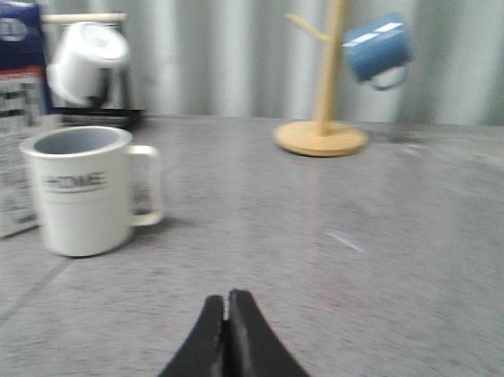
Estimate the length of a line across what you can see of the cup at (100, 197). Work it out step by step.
Physical size ≈ 11.4 cm
Edges: (84, 126), (112, 248)
Size in the image = sqrt((112 - 84)^2 + (248 - 126)^2) = 125 px
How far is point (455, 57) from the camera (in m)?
0.690
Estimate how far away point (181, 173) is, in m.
0.559
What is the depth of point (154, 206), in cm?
47.2
